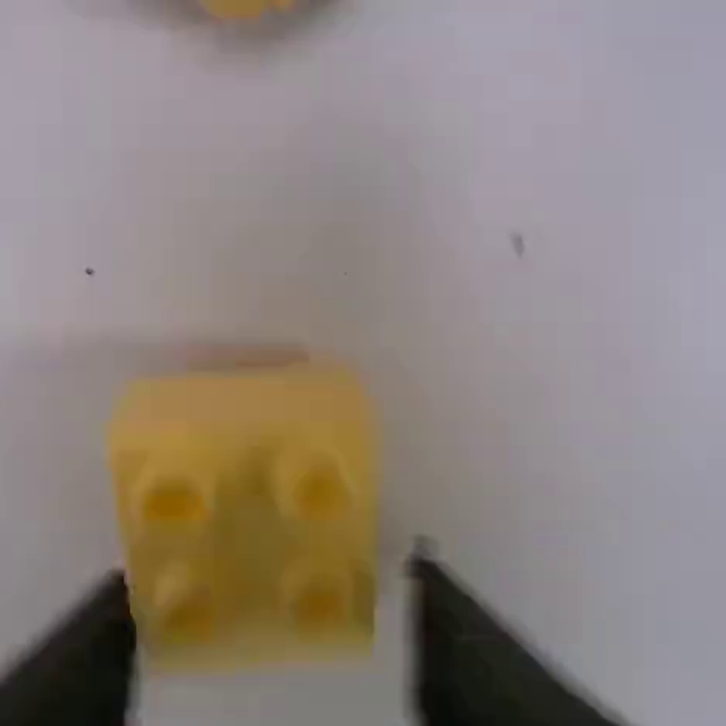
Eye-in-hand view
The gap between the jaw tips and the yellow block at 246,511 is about 0.030 m.
